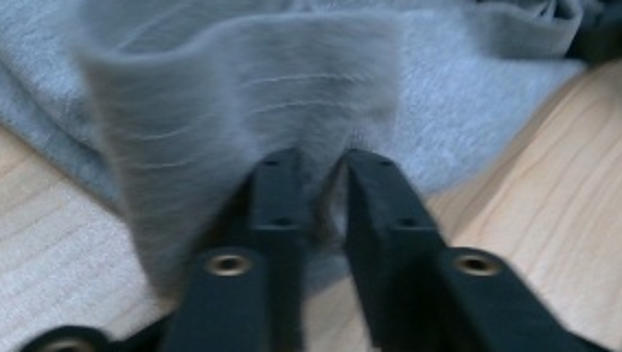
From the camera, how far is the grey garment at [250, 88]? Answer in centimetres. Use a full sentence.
Along the camera's viewing axis, the grey garment at [250, 88] is 9.8 cm out.
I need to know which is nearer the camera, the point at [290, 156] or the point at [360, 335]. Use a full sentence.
Comparing how far the point at [290, 156] and the point at [360, 335] are from the camera, the nearer is the point at [290, 156].
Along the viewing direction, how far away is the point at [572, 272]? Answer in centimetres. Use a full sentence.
The point at [572, 272] sits 15.0 cm from the camera.
